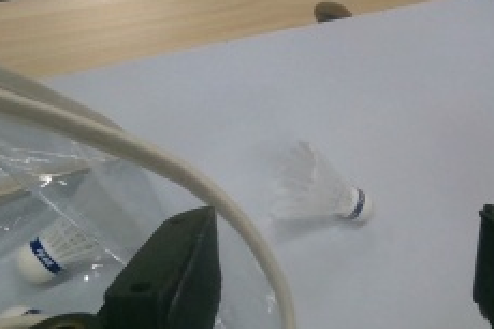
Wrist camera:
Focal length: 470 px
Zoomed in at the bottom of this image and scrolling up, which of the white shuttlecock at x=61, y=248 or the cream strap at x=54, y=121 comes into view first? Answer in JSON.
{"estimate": "the white shuttlecock"}

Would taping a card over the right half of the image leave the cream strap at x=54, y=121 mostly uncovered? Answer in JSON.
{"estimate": "yes"}

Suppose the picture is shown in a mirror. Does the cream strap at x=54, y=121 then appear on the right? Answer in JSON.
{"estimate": "yes"}

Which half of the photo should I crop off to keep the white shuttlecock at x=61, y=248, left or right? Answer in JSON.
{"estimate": "right"}

